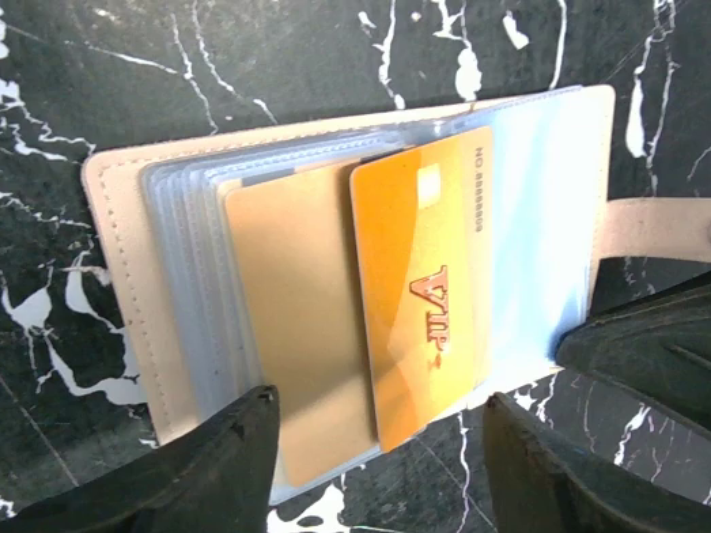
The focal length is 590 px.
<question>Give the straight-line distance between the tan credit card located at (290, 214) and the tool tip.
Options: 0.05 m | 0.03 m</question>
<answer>0.05 m</answer>
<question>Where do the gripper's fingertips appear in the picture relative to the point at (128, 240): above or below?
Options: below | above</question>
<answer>below</answer>
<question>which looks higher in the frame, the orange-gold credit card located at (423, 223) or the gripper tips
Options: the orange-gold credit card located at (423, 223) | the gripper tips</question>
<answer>the orange-gold credit card located at (423, 223)</answer>
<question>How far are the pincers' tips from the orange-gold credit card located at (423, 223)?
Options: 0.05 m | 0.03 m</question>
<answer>0.05 m</answer>
